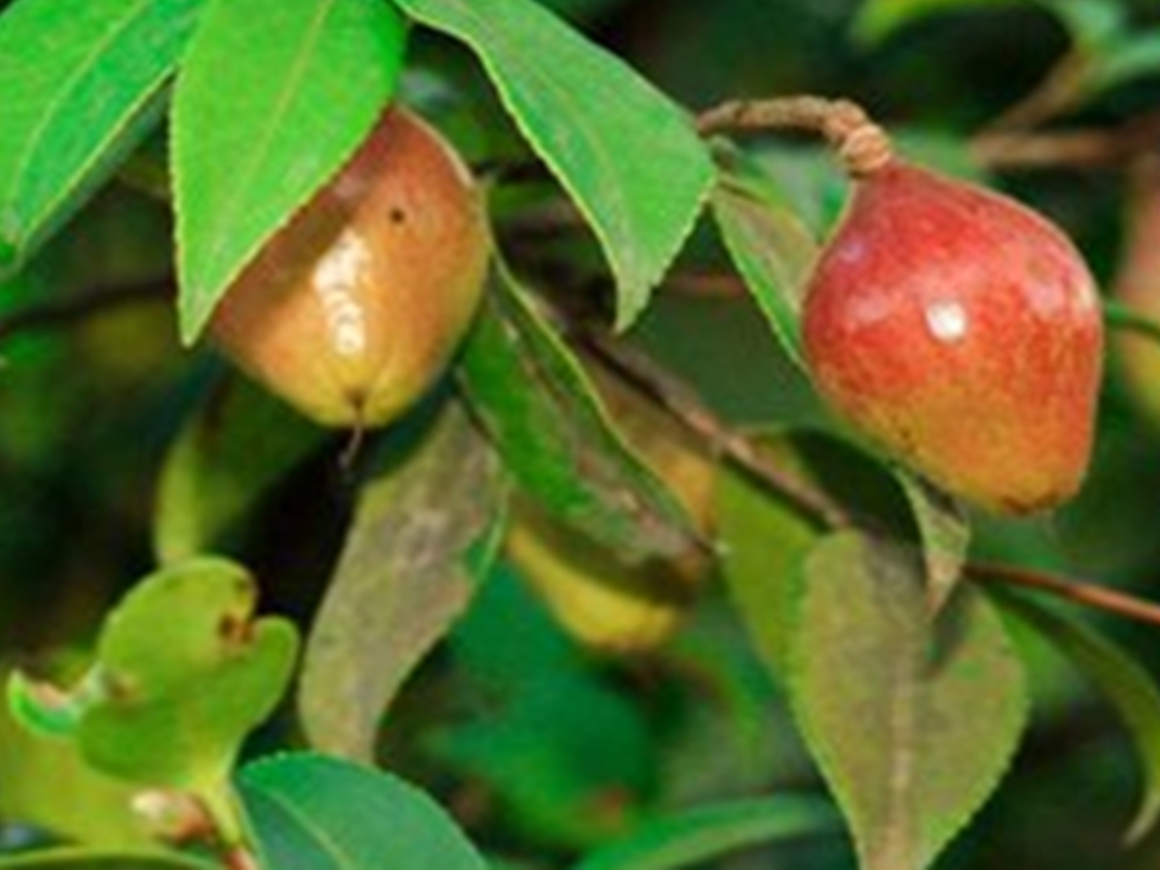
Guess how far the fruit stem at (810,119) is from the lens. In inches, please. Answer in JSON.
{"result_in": 25.1}
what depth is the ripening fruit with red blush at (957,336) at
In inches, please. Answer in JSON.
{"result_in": 24.5}
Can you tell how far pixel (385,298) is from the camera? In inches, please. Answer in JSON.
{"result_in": 25.2}
